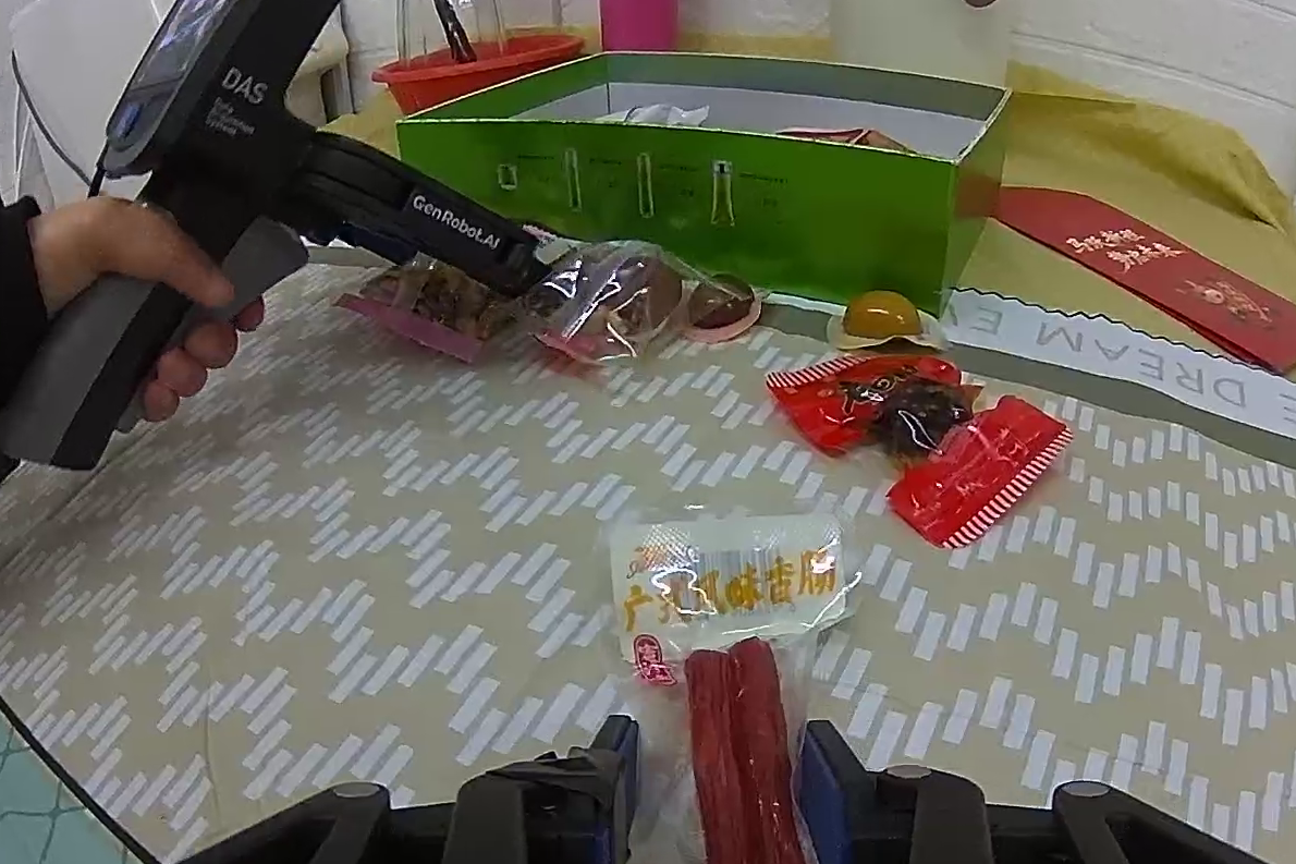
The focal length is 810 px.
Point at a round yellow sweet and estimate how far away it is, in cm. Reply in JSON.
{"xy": [878, 314], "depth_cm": 29.4}
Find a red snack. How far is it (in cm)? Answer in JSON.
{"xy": [987, 462], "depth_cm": 23.5}
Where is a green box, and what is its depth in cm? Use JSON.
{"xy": [829, 220], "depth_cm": 30.3}
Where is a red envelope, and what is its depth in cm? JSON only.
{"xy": [1247, 319], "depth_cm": 33.0}
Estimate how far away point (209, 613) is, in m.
0.203
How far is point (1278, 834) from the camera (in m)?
0.147
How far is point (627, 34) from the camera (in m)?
0.559
